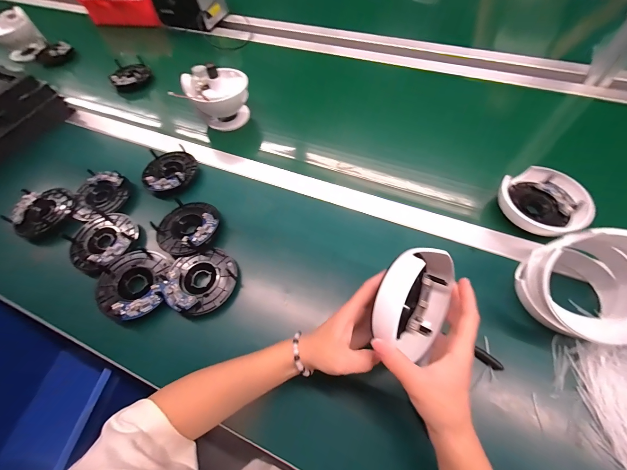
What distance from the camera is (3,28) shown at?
2.358 ft

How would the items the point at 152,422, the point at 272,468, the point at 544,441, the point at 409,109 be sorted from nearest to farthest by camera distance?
the point at 152,422, the point at 544,441, the point at 272,468, the point at 409,109

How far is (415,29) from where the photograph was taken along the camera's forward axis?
3.783 feet

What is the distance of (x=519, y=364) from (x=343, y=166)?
1.308 ft

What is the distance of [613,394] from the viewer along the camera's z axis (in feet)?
1.000

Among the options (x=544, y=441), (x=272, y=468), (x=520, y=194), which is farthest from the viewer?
(x=520, y=194)

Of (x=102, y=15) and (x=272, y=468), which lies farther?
(x=102, y=15)

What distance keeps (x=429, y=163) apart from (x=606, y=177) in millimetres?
656

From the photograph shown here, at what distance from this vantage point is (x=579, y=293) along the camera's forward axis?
383 millimetres

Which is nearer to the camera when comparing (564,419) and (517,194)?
(564,419)

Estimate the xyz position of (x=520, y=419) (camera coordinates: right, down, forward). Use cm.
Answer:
(23.9, 21.3, 30.9)

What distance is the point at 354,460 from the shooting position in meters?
0.395

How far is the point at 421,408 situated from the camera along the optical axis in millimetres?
225

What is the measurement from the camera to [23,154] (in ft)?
1.973

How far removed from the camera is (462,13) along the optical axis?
1090 mm

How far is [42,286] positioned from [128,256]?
9.93 inches

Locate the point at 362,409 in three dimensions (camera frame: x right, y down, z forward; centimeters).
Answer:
(7.6, 27.2, 41.7)

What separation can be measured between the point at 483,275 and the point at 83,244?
611 millimetres

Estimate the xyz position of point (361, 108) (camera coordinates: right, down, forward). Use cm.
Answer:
(19.7, -52.6, 110.8)

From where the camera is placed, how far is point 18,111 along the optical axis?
54.4 cm

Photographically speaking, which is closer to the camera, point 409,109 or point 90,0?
point 90,0

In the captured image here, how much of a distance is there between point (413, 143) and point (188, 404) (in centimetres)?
114.0

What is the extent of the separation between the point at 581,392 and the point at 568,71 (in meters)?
0.686
